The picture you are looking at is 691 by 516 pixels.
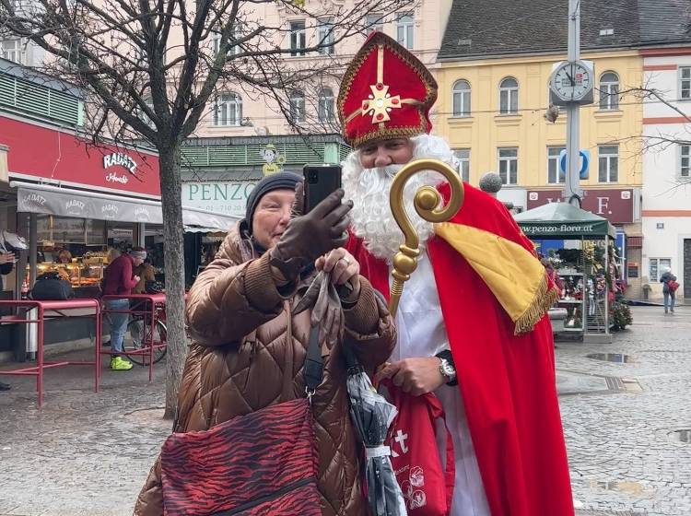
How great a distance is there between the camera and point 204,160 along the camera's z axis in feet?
78.5

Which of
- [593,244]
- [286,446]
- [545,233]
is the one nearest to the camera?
[286,446]

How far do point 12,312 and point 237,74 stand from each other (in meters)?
5.95

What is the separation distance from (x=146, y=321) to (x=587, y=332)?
8341 mm

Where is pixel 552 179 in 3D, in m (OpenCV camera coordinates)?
(8.63, -3.28, 31.06)

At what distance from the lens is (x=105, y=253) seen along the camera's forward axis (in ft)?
43.8

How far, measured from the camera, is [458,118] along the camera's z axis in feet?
104

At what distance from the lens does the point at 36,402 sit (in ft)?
25.7

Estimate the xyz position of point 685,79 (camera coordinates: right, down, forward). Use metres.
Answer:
(13.52, -7.10, 29.66)

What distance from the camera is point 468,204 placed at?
2.31 metres

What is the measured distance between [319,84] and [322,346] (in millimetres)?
6134

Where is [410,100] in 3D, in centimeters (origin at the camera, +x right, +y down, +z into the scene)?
(20, -48, 229)

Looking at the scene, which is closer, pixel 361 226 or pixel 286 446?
pixel 286 446

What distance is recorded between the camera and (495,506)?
2215 mm

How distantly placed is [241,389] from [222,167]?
2256 centimetres

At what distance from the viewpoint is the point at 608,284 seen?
14.2 metres

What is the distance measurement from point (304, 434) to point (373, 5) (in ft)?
18.8

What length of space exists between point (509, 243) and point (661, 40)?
3108cm

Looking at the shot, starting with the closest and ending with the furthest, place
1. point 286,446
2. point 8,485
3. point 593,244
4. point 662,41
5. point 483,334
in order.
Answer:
point 286,446, point 483,334, point 8,485, point 593,244, point 662,41

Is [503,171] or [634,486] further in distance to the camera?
[503,171]

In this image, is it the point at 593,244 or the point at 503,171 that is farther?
the point at 503,171

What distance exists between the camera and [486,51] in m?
31.4

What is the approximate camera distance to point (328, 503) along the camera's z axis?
5.89 feet
